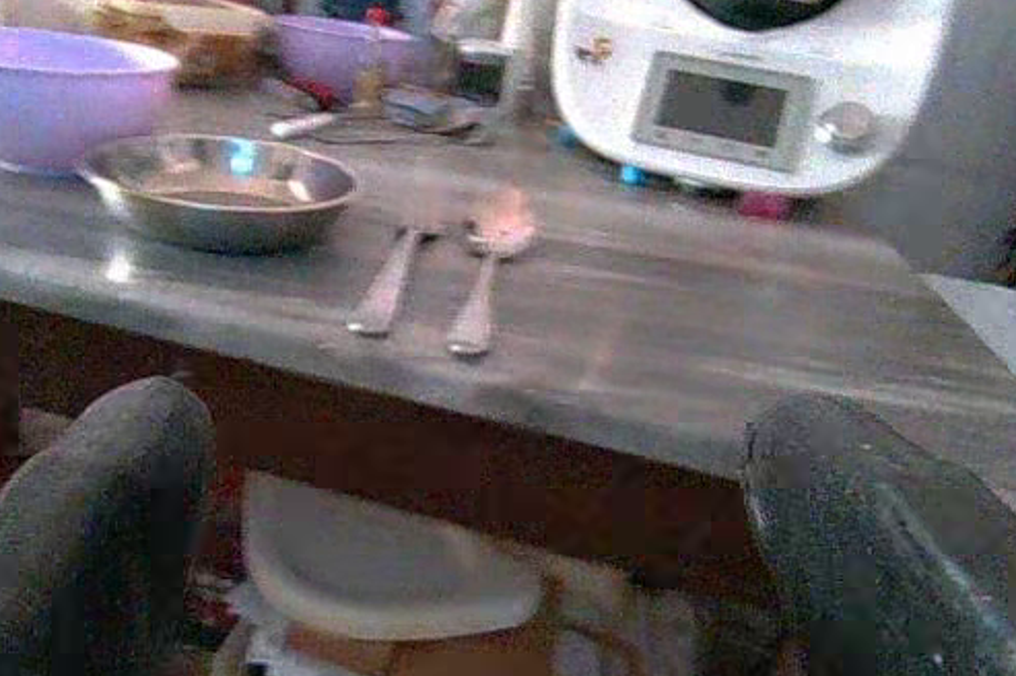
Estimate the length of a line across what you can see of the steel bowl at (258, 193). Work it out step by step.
True size ≈ 13.0 cm
Edge pixels: (97, 193), (353, 193)
Size in pixels = 353 − 97 = 256 px
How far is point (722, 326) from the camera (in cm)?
43.1
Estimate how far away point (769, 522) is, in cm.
9.3
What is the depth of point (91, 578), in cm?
6.7
